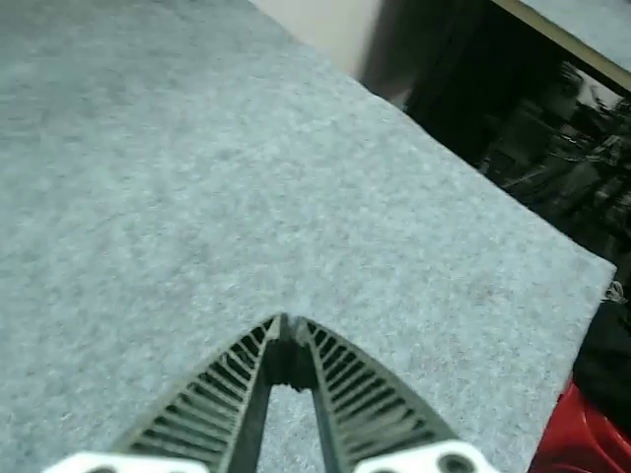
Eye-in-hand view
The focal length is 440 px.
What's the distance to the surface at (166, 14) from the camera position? 43.8 cm from the camera.
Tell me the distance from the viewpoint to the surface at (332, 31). Depth: 89.6 cm.
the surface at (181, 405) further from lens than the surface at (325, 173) No
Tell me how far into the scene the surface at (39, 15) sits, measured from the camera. About 38.0 cm.
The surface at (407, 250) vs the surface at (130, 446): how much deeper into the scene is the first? The surface at (407, 250) is farther by 27.1 cm.
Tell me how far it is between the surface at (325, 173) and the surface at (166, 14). About 23.7 cm apart.
